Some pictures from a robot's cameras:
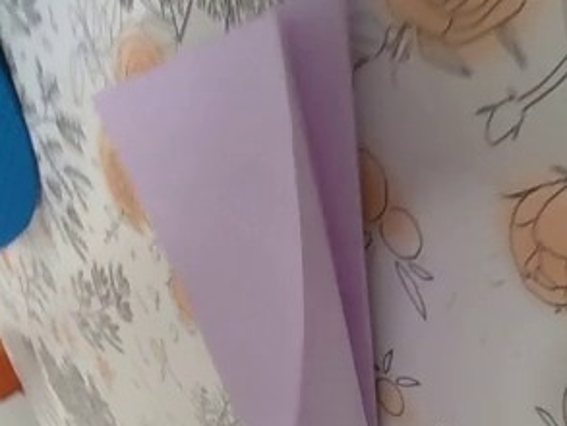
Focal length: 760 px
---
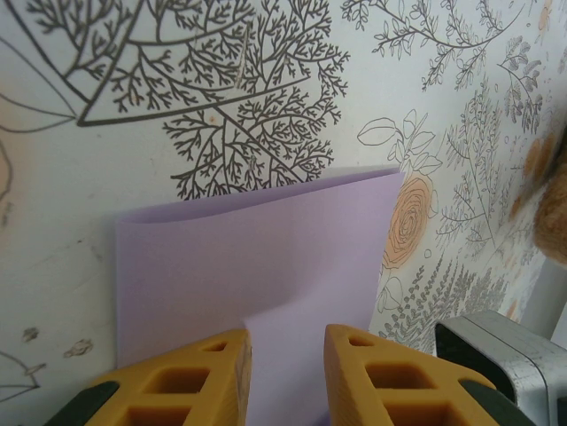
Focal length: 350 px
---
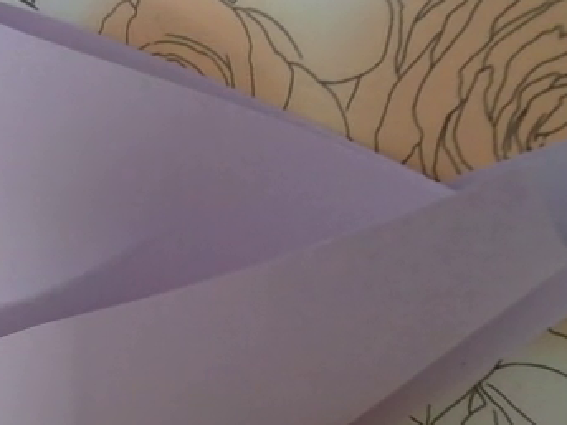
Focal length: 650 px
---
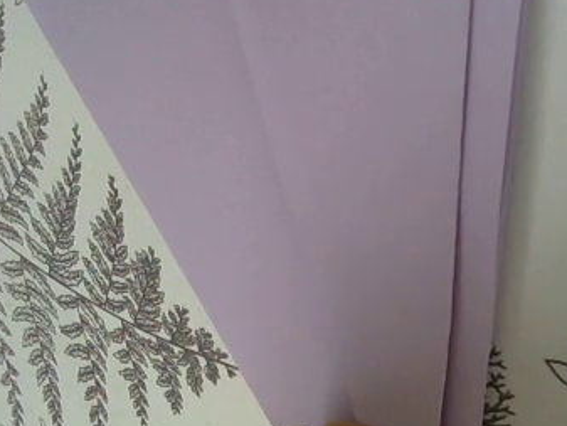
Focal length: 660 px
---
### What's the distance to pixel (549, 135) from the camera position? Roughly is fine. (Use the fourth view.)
Estimated at 7 centimetres.

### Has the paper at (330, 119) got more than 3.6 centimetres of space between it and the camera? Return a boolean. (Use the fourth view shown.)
True

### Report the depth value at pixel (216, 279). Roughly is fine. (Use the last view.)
Approximately 11 centimetres.

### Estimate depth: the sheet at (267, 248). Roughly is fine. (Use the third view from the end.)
Somewhere near 9 centimetres.

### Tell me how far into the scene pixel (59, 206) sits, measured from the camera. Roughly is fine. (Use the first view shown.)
Somewhere near 30 centimetres.

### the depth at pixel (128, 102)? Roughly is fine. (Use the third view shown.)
8 centimetres, roughly.

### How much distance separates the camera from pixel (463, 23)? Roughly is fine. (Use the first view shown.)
10 centimetres from the camera.

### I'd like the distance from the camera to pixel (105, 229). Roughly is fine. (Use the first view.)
26 centimetres, roughly.

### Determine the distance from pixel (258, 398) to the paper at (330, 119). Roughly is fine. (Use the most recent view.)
roughly 5 centimetres

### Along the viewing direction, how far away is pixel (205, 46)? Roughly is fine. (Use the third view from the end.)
I'd estimate 6 centimetres.

